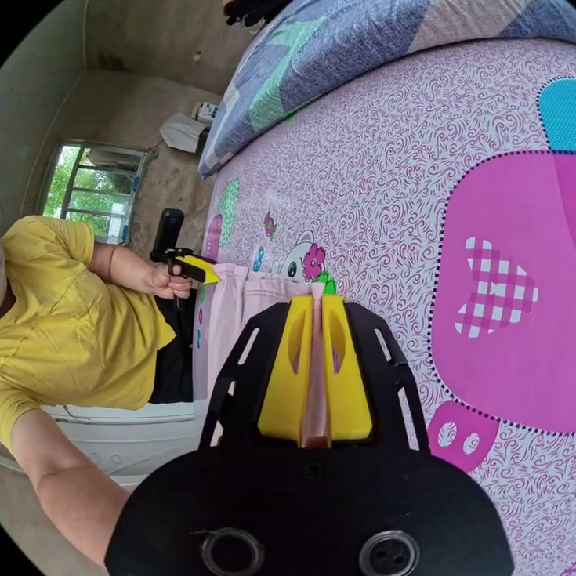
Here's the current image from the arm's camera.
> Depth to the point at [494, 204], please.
79 mm
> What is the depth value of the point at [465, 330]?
91 mm
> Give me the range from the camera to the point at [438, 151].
103 mm
